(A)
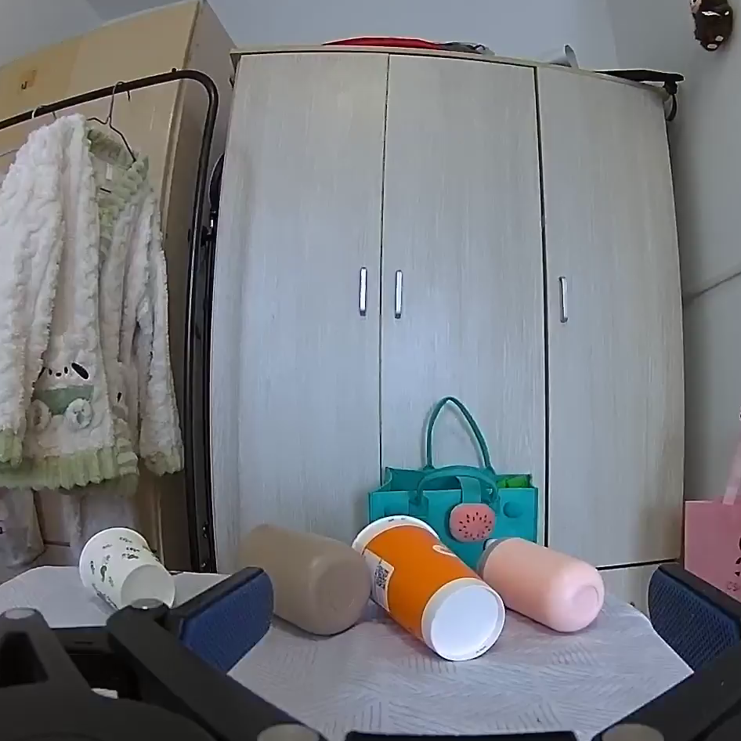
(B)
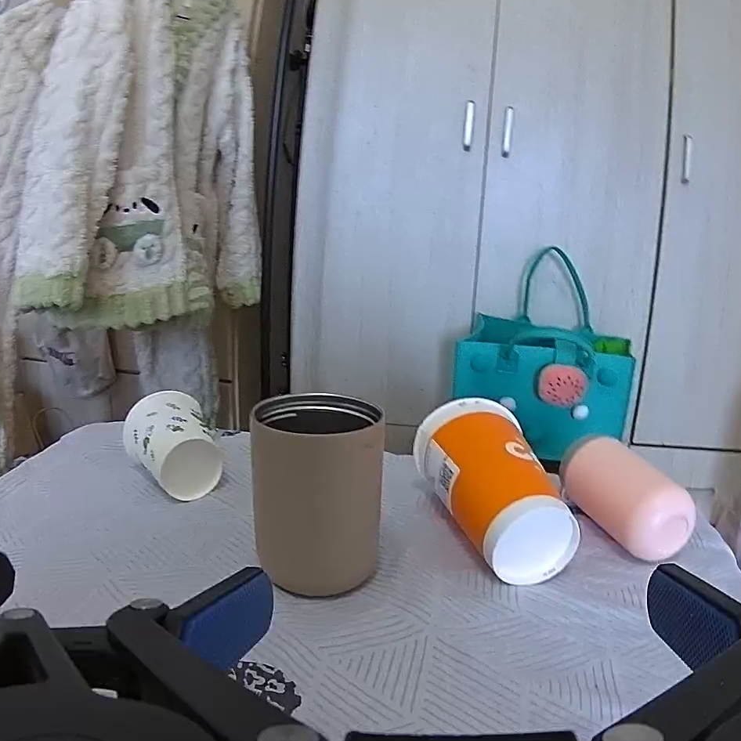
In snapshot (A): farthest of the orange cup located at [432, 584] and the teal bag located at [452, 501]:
The teal bag
